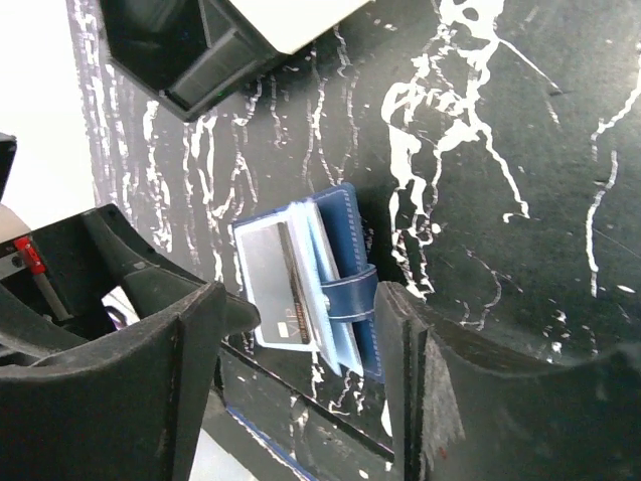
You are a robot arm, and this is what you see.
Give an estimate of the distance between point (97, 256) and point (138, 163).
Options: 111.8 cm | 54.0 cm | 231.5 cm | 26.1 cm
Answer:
26.1 cm
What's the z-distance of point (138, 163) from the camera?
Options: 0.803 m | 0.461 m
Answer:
0.461 m
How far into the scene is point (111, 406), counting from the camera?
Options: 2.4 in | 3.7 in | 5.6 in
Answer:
2.4 in
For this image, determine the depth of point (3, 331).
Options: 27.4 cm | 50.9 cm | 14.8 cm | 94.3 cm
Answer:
14.8 cm
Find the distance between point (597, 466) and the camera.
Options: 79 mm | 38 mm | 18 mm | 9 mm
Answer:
38 mm
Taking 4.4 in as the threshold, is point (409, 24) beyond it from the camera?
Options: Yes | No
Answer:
Yes
